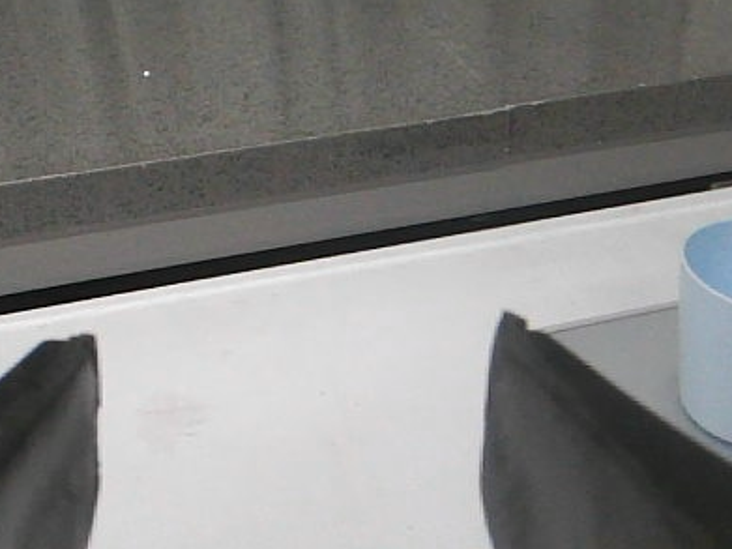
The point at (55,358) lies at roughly 11 cm from the camera.
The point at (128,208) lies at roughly 58 cm from the camera.
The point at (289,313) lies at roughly 59 cm from the camera.
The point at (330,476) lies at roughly 48 cm from the camera.
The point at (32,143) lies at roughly 59 cm from the camera.
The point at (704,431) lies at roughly 45 cm from the camera.
